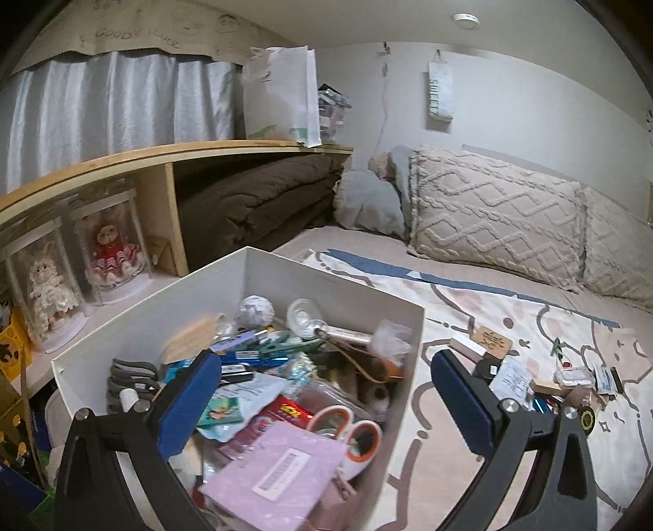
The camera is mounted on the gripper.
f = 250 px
The distance from the camera to the spot at (265, 476) is five inches.
The distance from the camera to the spot at (223, 88) is twenty-seven inches.
The distance from the camera to the spot at (416, 216) is twenty-nine inches.
The distance from the camera to the spot at (240, 232) is twenty-one inches.
